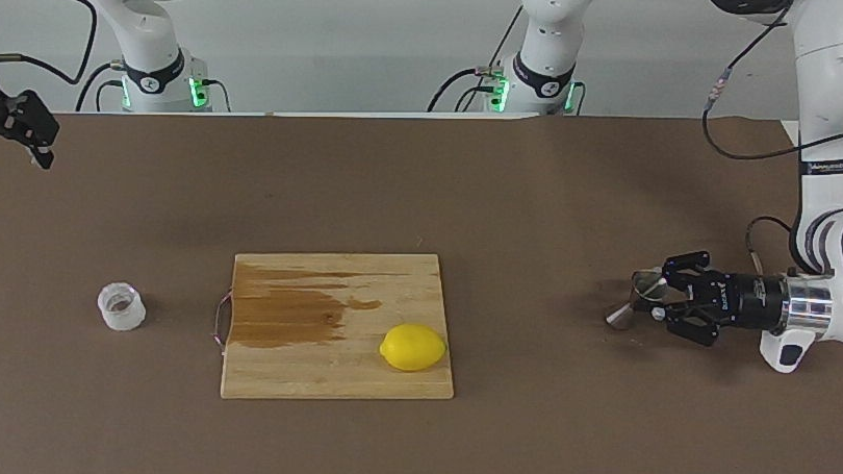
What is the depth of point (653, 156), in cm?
118.8
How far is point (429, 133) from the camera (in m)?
1.229
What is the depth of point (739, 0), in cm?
86.4
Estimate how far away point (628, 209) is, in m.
1.116
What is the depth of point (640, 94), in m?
2.048
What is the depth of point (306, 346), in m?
0.939
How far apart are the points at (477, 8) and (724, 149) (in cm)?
81.4
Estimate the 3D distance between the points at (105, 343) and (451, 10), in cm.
132.2
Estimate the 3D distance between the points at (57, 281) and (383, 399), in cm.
54.7
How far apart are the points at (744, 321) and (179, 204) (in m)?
0.876
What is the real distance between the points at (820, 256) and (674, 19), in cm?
119.1
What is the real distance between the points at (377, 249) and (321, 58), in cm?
102.6
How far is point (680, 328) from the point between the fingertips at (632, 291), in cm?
7.9
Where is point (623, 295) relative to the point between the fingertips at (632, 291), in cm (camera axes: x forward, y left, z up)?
10.0, -3.3, -1.6
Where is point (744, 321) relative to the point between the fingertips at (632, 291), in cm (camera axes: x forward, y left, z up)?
-6.0, -12.2, -3.5
